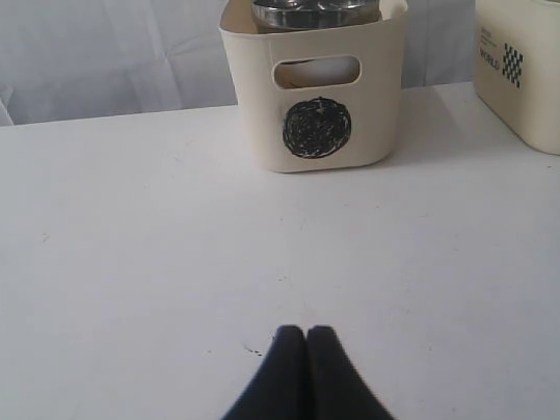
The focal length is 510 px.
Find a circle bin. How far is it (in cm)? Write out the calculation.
Pixel: (305, 124)
Edge pixels: (235, 86), (400, 86)
Size in pixels = 400 - 235 = 165 px
Actual size ≈ 15.5 cm
Depth = focal length · actual size / size in pixels = 510 · 15.5 / 165 = 47.9 cm
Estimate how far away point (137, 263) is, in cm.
42.7
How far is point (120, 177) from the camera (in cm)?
56.3
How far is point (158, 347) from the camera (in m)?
0.34
